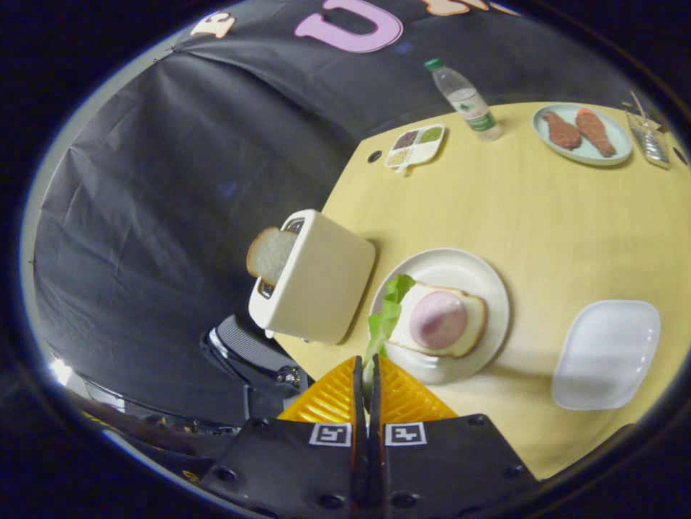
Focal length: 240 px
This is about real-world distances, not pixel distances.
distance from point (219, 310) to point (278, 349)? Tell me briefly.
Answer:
About 0.347 m.
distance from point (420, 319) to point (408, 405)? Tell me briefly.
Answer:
About 0.240 m.
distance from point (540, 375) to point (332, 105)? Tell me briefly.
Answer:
About 1.020 m.
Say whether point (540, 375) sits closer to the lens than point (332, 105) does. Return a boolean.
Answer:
true
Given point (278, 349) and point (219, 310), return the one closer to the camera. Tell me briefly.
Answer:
Point (278, 349), I think.
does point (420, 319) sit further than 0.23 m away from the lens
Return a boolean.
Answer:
true
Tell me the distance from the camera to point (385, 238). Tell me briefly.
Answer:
I'd say 0.470 m.
